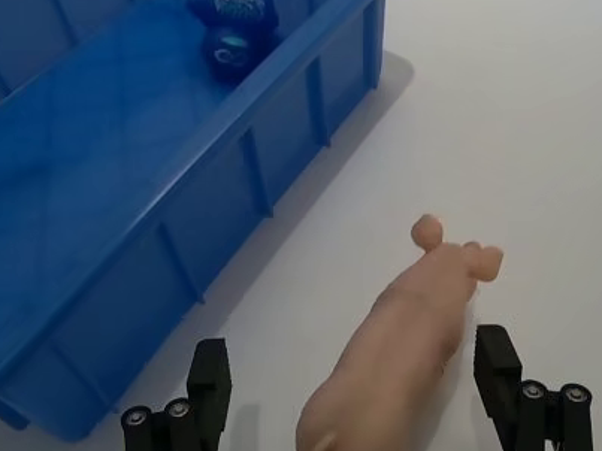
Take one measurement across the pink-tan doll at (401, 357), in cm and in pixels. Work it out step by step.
Physical span ≈ 2.9 cm
Opposite edges: (355, 334), (444, 379)
Apparent span = √((444 − 355)² + (379 − 334)²) = 100 px
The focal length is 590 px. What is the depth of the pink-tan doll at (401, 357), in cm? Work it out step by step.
Distance from the camera = focal length × physical span ÷ apparent span = 590 × 2.9 ÷ 100 = 17.1 cm
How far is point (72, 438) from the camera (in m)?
0.188
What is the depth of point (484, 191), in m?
0.258
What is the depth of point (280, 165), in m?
0.243
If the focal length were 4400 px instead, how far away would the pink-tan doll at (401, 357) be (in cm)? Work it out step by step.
Distance from the camera = focal length × physical span ÷ apparent span = 4400 × 2.9 ÷ 100 = 127.6 cm
